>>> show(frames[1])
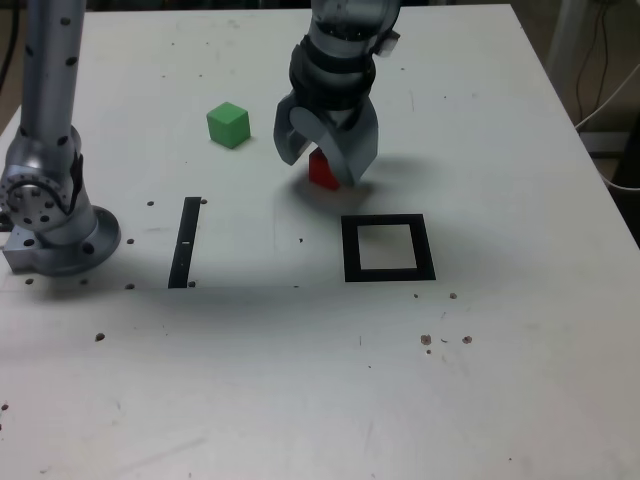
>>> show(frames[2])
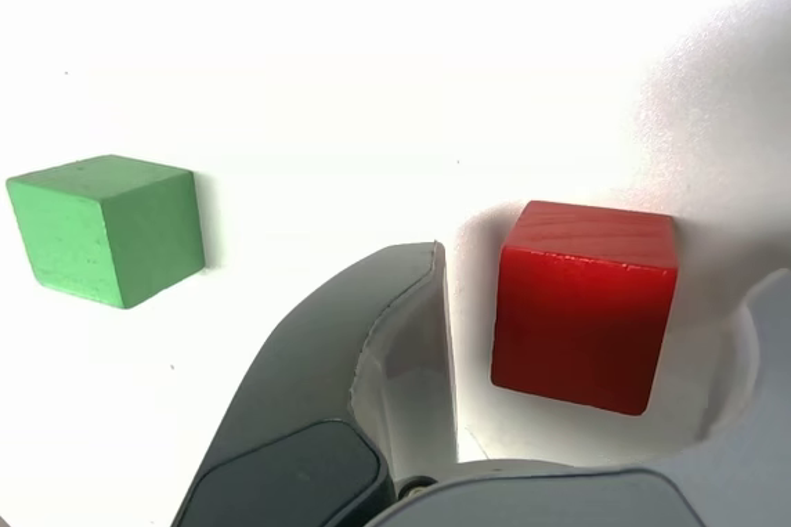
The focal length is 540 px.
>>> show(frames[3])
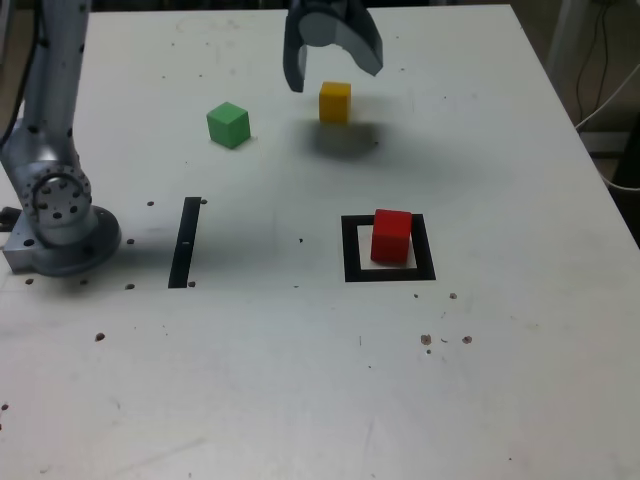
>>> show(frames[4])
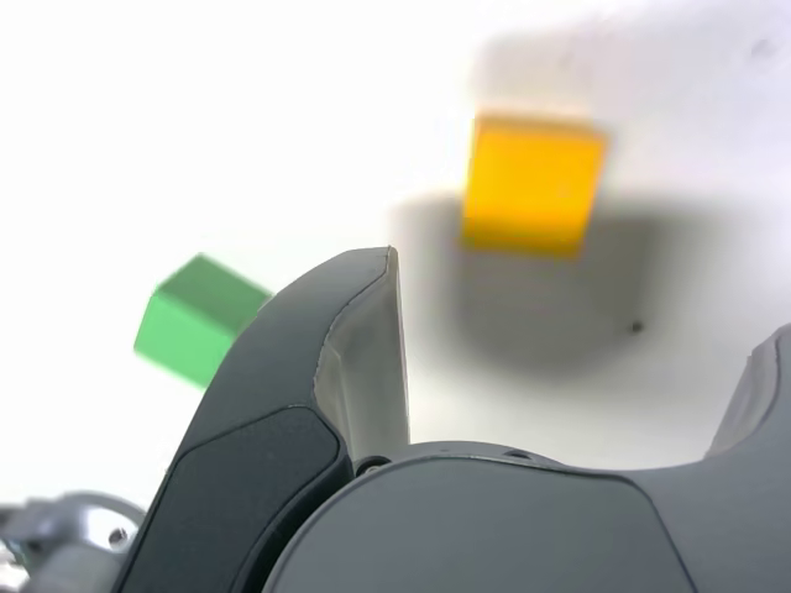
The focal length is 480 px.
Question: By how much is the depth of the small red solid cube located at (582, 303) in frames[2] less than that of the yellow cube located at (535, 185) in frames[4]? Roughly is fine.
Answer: 3 cm

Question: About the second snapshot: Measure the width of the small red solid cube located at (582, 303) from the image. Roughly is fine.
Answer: approximately 4 cm

